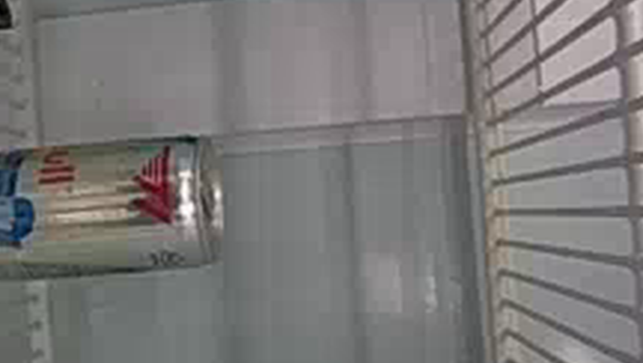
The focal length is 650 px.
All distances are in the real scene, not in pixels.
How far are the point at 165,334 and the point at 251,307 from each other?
0.059 metres

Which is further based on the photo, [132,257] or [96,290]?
[96,290]

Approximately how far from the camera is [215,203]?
24.7cm

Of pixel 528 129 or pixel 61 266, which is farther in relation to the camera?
pixel 528 129

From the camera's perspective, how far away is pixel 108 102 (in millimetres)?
396

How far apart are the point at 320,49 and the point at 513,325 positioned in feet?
0.642

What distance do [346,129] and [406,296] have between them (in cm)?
11.0

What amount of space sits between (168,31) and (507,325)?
26.7cm

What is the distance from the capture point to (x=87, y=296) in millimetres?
400

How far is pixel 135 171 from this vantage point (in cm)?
23.0

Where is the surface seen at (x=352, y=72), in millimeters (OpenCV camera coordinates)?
(17, -64, 393)

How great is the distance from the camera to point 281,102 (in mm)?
396

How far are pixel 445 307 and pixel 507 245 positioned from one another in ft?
0.224

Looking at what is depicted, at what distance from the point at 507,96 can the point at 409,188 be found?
7.9 centimetres

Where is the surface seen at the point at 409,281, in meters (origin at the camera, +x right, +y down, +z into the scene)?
(0.053, 0.062, 0.408)

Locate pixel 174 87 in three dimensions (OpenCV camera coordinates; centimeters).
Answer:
(-9.2, -5.8, 39.6)

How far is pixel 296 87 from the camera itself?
395 mm

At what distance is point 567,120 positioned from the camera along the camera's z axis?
0.403 metres

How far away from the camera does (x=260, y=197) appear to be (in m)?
0.405

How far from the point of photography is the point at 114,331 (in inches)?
15.77

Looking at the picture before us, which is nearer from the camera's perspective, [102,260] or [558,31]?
[102,260]
